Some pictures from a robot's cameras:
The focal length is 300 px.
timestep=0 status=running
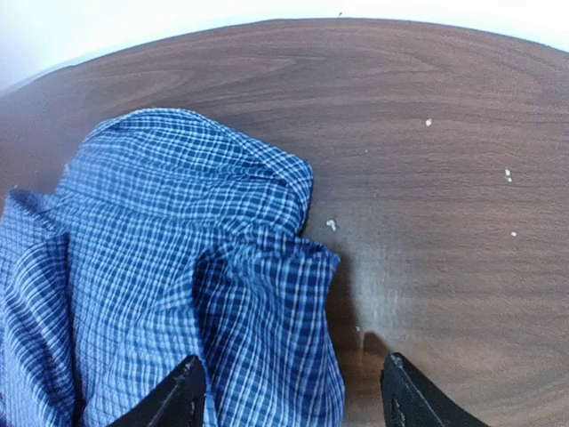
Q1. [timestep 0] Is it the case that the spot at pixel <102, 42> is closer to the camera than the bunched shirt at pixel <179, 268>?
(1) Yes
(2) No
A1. (2) No

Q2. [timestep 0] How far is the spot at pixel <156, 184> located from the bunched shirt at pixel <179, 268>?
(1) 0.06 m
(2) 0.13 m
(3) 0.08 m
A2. (1) 0.06 m

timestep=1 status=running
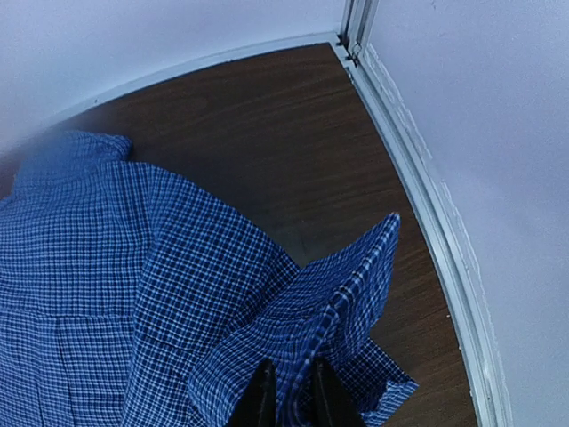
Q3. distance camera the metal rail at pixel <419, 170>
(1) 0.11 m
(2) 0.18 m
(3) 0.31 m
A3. (3) 0.31 m

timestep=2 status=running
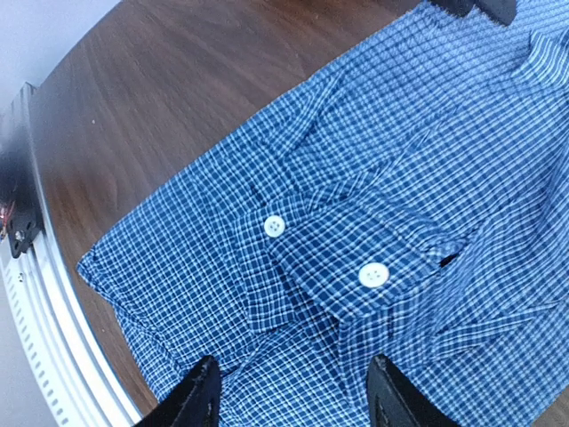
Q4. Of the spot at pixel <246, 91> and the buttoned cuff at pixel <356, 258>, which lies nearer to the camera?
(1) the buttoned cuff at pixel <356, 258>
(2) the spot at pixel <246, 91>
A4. (1) the buttoned cuff at pixel <356, 258>

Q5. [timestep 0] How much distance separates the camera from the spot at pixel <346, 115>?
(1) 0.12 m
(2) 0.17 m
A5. (2) 0.17 m

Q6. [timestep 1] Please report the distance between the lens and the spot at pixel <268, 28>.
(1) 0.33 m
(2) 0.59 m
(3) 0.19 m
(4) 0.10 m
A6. (1) 0.33 m

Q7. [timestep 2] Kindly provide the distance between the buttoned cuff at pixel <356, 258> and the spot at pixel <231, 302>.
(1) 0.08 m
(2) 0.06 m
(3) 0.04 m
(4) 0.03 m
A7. (1) 0.08 m

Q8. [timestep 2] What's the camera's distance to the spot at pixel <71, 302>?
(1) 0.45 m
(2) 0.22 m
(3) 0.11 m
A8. (2) 0.22 m

